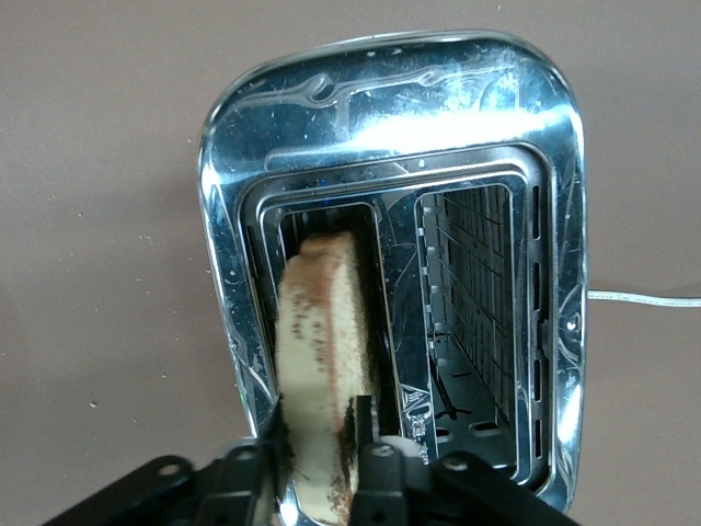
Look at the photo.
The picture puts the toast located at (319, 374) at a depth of 0.15 meters.
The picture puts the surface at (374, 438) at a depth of 0.13 meters.
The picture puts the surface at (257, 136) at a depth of 0.15 meters.
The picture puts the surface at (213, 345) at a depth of 0.37 meters.
